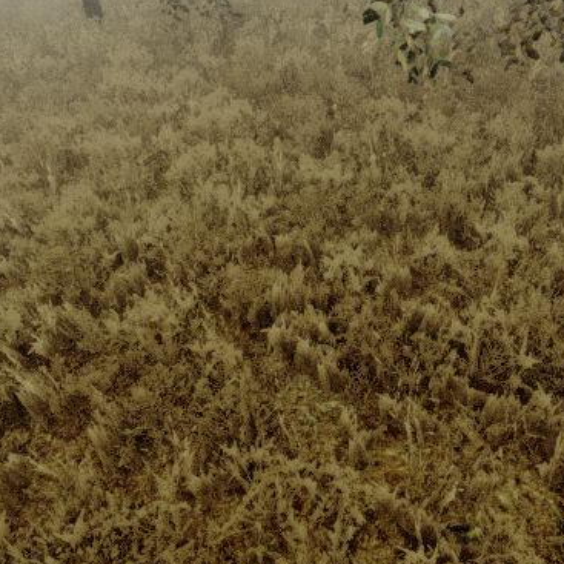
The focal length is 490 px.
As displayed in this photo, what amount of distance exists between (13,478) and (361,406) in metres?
2.33

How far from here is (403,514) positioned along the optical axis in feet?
9.12

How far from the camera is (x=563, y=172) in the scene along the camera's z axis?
477 cm

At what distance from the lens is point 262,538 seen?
291cm

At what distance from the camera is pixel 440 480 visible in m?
2.85

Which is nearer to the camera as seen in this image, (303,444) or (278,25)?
(303,444)

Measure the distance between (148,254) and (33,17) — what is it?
416 inches

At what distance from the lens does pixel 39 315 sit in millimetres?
3993

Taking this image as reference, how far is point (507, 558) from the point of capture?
2508mm

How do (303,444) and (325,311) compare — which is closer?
(303,444)

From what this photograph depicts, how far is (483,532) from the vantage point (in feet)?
9.18

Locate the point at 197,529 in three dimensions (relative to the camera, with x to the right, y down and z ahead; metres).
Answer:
(-0.50, 1.46, 2.98)

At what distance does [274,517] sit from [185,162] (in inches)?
143

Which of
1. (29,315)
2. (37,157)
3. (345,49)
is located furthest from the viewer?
(345,49)

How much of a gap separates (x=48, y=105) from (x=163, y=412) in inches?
222

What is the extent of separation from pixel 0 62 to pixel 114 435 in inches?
333

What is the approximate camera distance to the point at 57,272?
4340 mm

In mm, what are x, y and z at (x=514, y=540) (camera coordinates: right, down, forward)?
(1192, 1318, 2548)

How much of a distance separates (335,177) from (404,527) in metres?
3.39

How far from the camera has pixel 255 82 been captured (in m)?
6.85

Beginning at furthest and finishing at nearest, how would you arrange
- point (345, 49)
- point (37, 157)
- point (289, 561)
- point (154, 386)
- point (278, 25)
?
point (278, 25) → point (345, 49) → point (37, 157) → point (154, 386) → point (289, 561)

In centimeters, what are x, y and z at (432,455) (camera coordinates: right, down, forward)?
(96, 110, 316)
